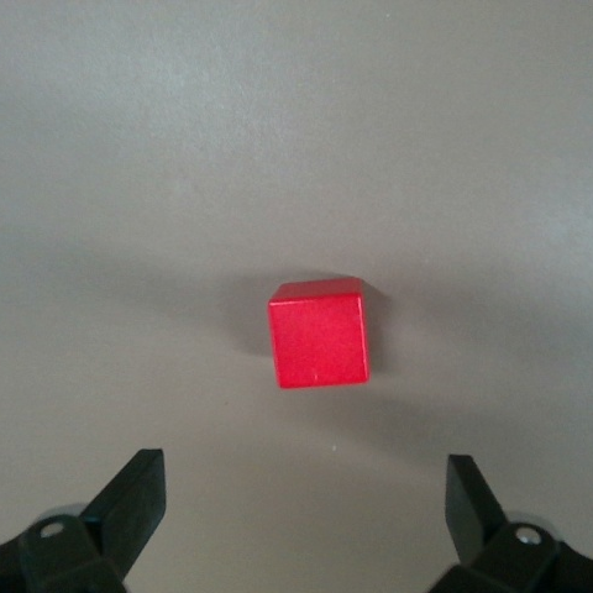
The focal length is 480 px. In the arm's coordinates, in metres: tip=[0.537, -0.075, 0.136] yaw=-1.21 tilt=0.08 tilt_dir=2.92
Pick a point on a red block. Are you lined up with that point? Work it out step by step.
Red block: pixel (316, 318)
Going straight down, the gripper lands at: (329, 366)
Gap right in the image ≈ -0.002 m
Gap up in the image ≈ 0.042 m
Image right, in the arm's axes = (cos(yaw), sin(yaw)) = (cos(-1.21), sin(-1.21)) = (0.353, -0.936)
Image up, in the arm's axes = (-sin(yaw), cos(yaw)) = (0.936, 0.353)
Move = gap right × image right + gap up × image up = -0.002 × (0.353, -0.936) + 0.042 × (0.936, 0.353) = (0.039, 0.017) m
Goal = tip + move = (0.537, -0.075) + (0.039, 0.017) = (0.576, -0.058) m
Distance to move = √(0.039² + 0.017²) = 0.043 m
Lined up (within 0.02 m)? 0.043 ≥ 0.02, so no
